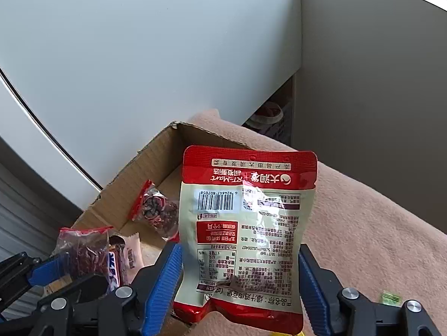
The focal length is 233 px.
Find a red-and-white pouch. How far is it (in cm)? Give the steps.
Position in the image: (248, 232)
Endpoints: (178, 232), (300, 243)
Span in the image = sqrt((300 - 178)**2 + (243 - 232)**2) = 122 px
Real span ~ 6.2 cm
Depth = focal length * real span / span in the image = 233 * 6.2 / 122 = 11.8 cm
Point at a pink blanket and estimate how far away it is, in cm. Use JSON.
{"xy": [403, 252], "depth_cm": 20.1}
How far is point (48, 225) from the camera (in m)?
0.346
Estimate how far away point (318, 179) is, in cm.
26.5
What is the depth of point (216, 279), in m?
0.106
